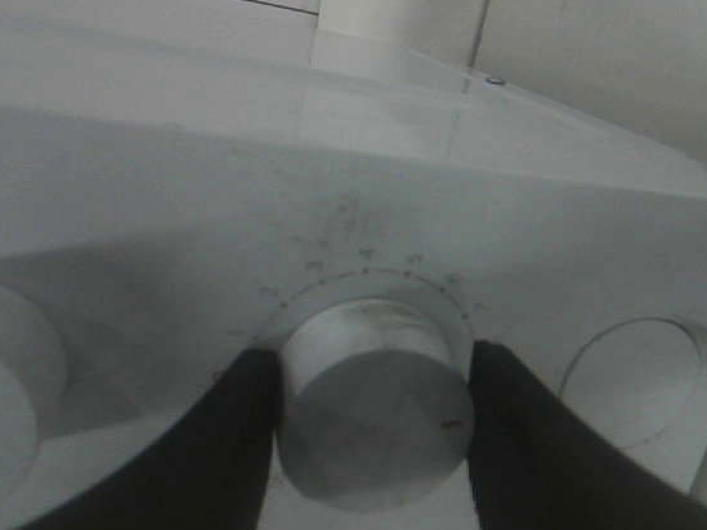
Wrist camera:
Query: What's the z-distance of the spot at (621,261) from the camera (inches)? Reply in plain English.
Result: The distance from the camera to the spot at (621,261) is 5.2 inches.
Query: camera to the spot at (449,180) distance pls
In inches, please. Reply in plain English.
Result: The camera is separated from the spot at (449,180) by 4.6 inches.
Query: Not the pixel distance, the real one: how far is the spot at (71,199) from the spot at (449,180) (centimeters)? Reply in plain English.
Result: A straight line from the spot at (71,199) to the spot at (449,180) would be 6.5 centimeters long.
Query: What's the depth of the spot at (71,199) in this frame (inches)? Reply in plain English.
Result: The depth of the spot at (71,199) is 4.2 inches.
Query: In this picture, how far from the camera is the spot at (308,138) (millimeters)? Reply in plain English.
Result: The z-distance from the camera to the spot at (308,138) is 115 millimeters.
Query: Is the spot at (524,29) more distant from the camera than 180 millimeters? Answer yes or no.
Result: Yes.
